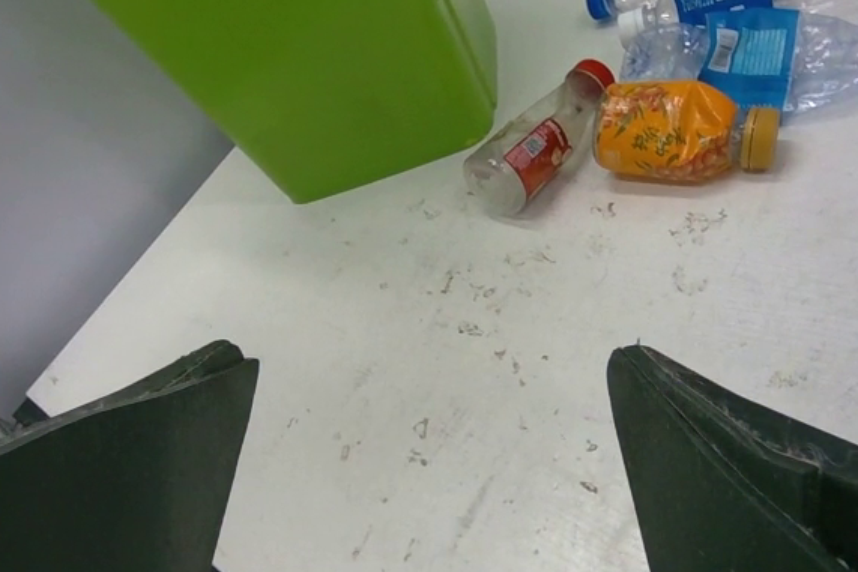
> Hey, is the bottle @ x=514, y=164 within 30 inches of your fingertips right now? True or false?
true
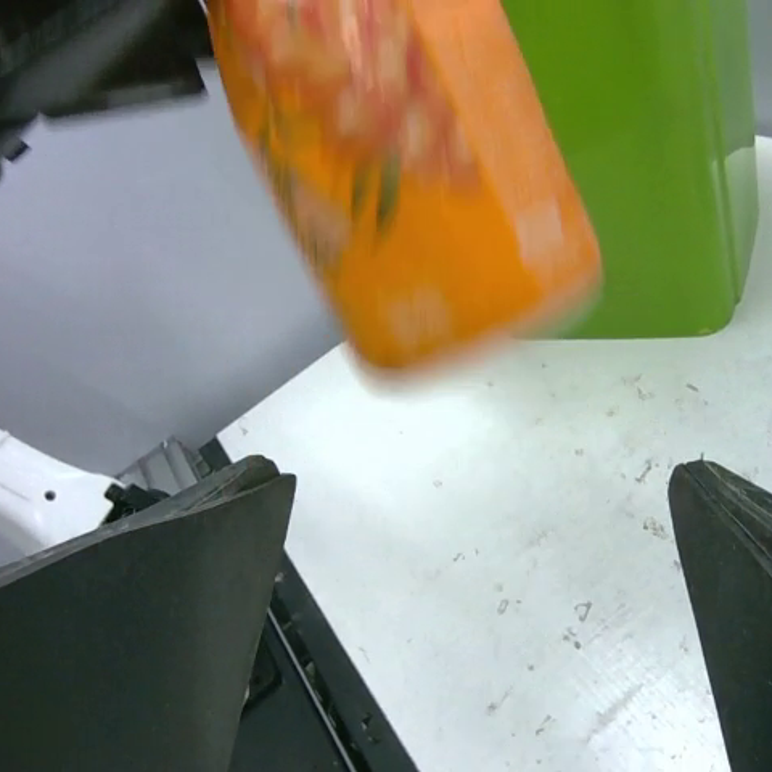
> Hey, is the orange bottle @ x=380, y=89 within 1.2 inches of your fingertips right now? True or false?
false
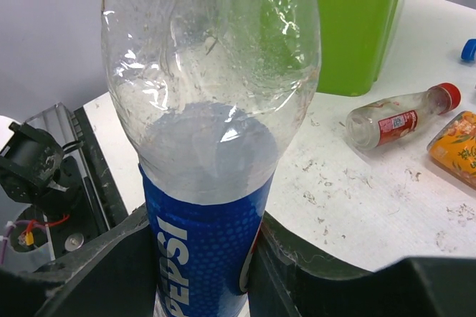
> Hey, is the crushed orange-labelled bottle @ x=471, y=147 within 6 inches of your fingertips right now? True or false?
false
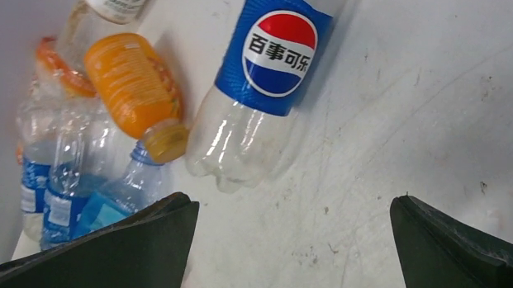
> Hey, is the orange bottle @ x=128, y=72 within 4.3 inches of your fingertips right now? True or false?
false
